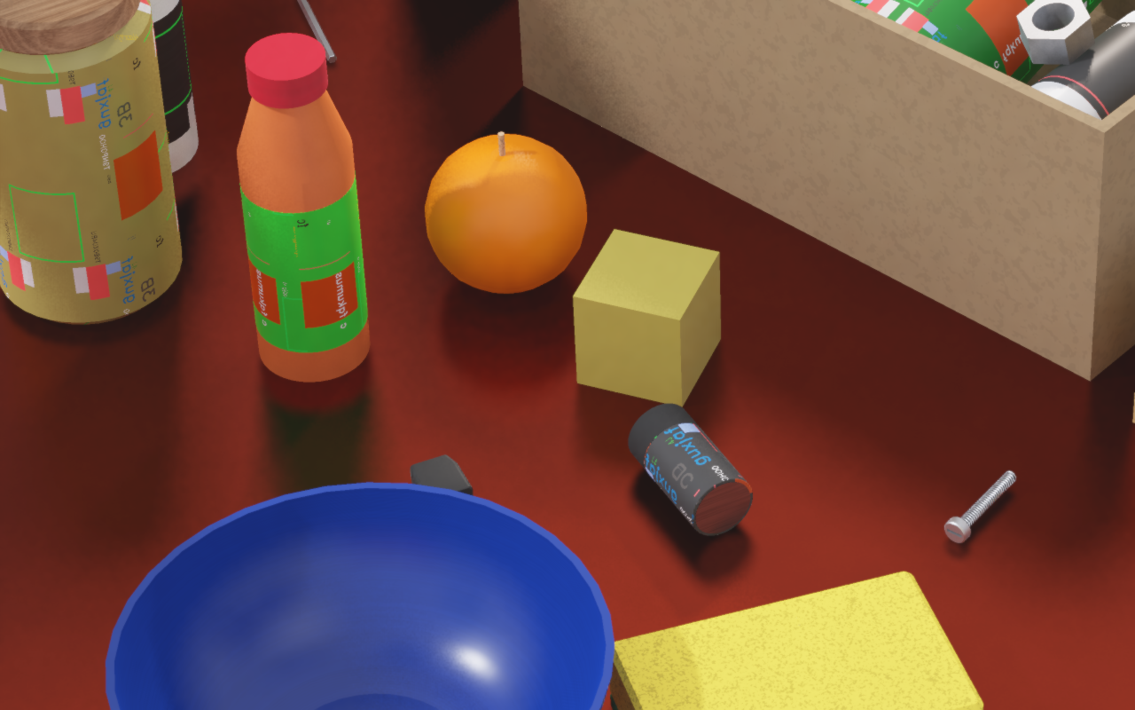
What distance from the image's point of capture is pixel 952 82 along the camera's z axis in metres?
1.55

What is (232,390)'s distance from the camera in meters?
1.60

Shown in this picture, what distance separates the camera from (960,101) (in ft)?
5.11

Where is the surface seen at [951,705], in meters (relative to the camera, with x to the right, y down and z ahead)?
(0.132, 0.120, 1.413)

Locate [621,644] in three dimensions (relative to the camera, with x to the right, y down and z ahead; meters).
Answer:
(0.019, 0.102, 1.442)

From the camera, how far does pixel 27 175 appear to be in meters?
1.58

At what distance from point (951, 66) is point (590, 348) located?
0.17 meters

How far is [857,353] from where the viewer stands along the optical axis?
63.16 inches

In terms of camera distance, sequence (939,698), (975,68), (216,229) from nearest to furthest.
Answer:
(939,698) → (975,68) → (216,229)

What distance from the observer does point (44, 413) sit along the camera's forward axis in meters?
1.60

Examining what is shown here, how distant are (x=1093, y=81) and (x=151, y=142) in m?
0.37

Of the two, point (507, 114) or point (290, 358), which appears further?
point (507, 114)

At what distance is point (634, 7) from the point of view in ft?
5.47

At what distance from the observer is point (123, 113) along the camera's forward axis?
1.57 meters

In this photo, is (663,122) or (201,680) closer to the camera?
(201,680)

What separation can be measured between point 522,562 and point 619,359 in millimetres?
148

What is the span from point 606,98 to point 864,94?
153 mm
